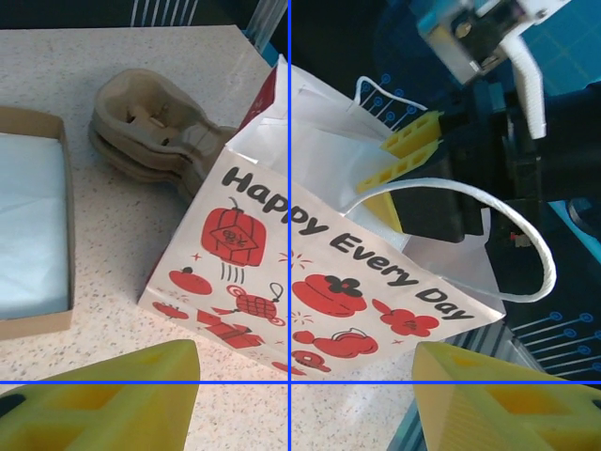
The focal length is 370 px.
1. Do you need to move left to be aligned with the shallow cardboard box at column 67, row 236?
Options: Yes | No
Yes
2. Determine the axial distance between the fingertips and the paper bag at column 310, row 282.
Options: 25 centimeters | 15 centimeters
15 centimeters
